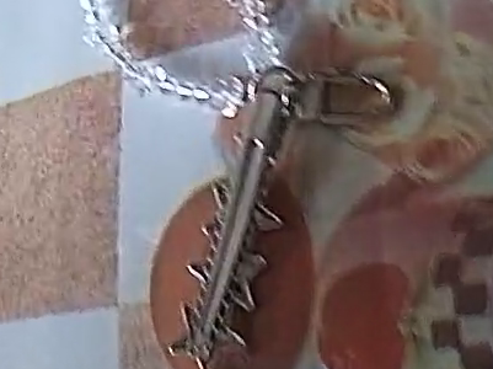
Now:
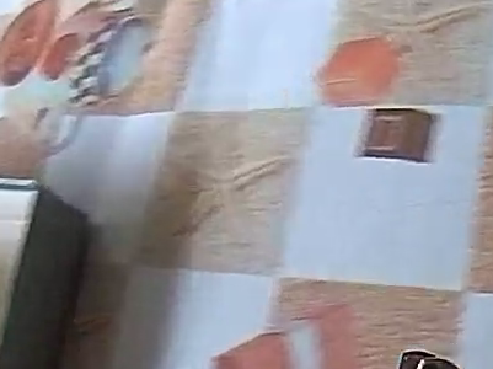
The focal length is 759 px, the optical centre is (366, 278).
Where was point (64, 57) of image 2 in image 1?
out of view
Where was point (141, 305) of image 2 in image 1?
out of view
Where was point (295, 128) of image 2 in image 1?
out of view
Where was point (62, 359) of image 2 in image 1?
out of view
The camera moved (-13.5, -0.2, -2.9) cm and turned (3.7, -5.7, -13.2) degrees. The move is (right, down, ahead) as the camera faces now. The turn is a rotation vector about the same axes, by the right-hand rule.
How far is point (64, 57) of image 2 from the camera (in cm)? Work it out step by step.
Match in image 1: out of view, so can't triangulate
Depth by eye ≈ 33.1 cm
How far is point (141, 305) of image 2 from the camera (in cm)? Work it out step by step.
Match in image 1: out of view, so can't triangulate
Depth by eye ≈ 27.3 cm
